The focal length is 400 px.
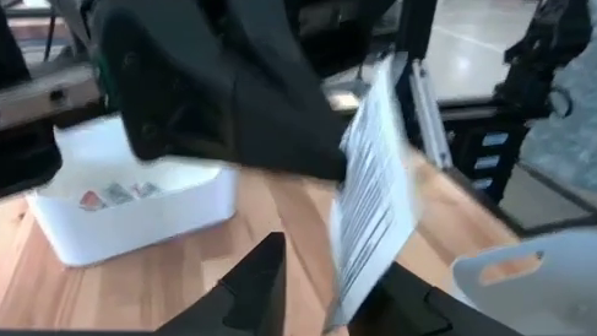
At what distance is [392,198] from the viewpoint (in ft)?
0.235

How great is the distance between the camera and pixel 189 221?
38.5cm

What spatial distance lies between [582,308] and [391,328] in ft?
1.027

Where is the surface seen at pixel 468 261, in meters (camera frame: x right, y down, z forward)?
(0.111, 0.061, 0.260)

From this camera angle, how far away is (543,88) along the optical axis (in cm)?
65.5

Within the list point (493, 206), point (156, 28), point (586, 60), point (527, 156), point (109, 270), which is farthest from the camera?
point (527, 156)

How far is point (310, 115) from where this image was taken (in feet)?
0.351

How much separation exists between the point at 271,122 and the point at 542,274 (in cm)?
27.7

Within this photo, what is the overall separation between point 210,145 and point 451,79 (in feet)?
7.999

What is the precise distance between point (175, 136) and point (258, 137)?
0.041m

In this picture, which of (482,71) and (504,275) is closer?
(504,275)

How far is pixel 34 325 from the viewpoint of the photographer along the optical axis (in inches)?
11.50

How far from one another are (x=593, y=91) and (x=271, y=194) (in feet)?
6.357

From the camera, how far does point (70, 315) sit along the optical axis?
0.302 metres

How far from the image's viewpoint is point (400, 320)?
67mm

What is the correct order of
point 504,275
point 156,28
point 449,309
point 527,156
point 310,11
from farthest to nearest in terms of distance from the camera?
point 527,156 > point 504,275 > point 310,11 > point 156,28 > point 449,309

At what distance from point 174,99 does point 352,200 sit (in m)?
0.076

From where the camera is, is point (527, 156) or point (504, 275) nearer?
point (504, 275)

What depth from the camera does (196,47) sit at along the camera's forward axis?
0.117 m

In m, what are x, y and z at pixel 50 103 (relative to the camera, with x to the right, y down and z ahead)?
(-0.080, -0.021, 0.126)

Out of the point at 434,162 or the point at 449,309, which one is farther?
the point at 434,162

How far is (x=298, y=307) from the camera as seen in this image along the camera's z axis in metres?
0.321

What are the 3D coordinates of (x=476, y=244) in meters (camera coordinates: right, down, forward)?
(0.176, 0.076, 0.396)
